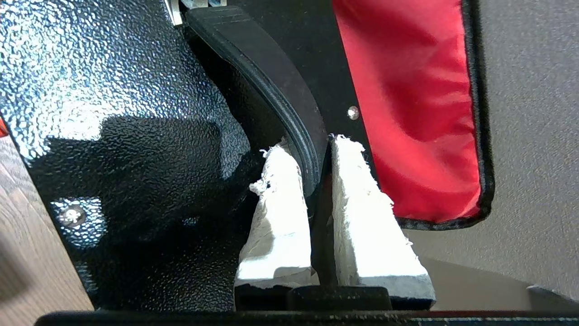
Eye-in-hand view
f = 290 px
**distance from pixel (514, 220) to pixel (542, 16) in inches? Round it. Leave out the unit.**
6

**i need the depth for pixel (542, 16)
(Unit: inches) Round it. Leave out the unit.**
7

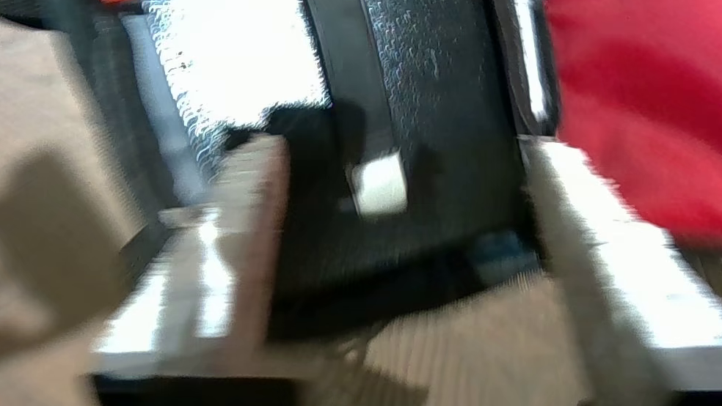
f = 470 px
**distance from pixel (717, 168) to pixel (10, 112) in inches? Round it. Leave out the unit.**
18

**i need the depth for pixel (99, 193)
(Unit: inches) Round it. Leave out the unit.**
15

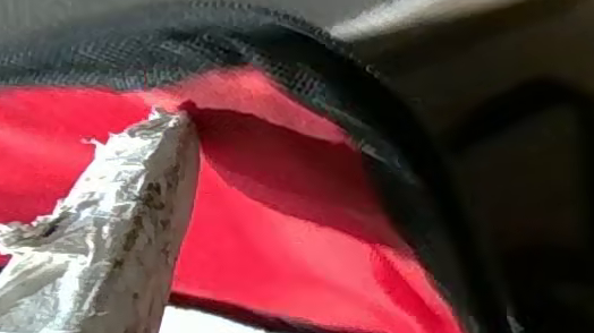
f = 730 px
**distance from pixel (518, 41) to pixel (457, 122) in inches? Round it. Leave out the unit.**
2

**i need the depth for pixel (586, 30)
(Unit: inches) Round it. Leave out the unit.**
14

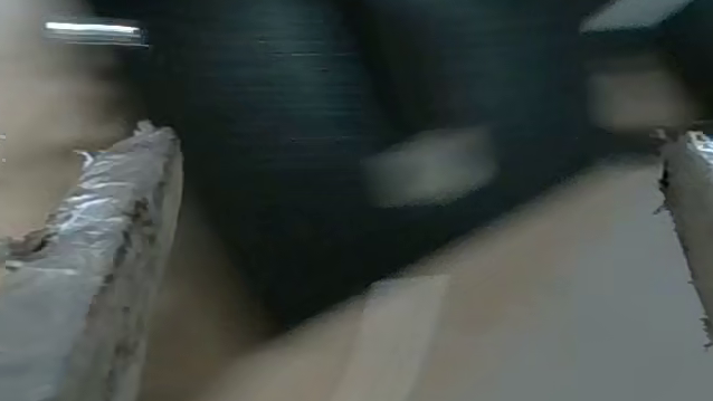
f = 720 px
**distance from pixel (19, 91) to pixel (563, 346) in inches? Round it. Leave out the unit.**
15

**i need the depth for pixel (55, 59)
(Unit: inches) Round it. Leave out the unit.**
13

